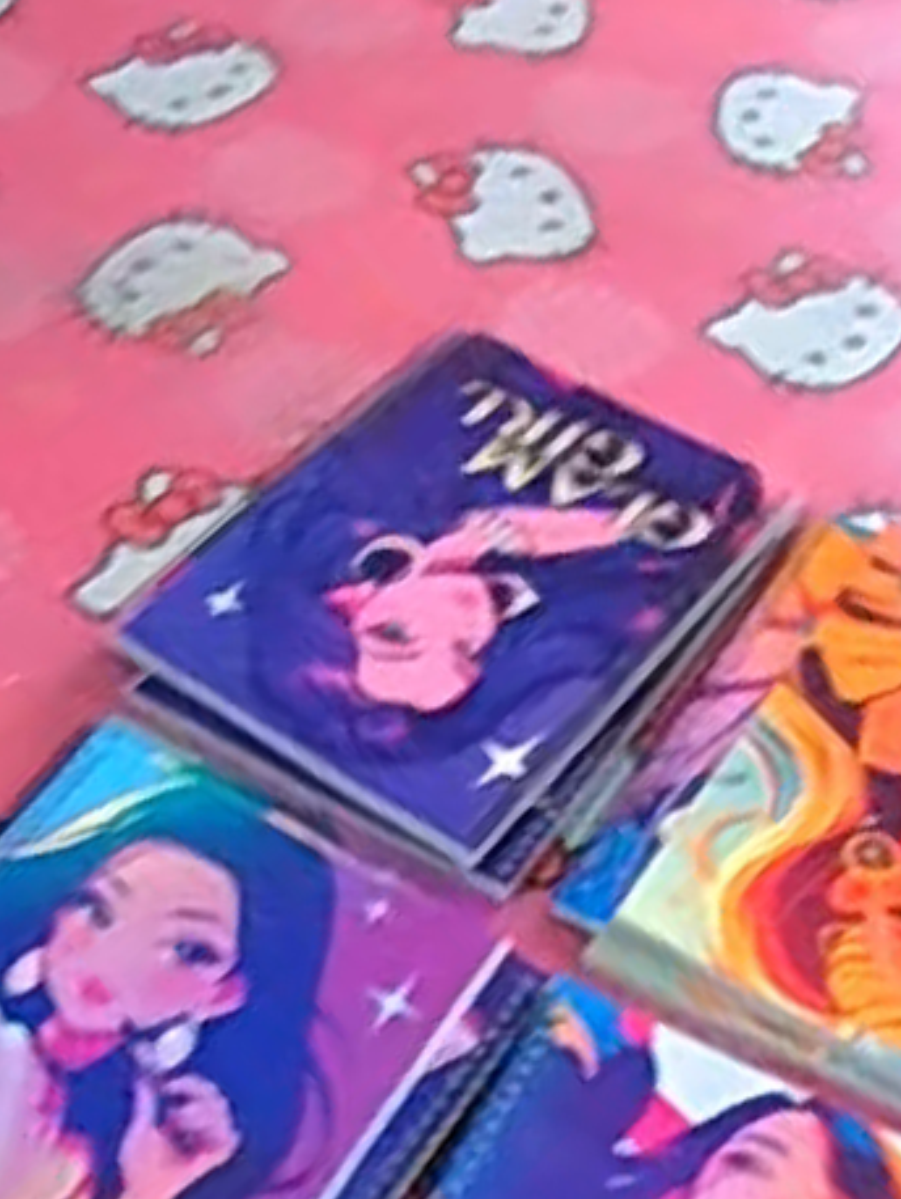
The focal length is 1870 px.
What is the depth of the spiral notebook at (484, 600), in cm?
64.4
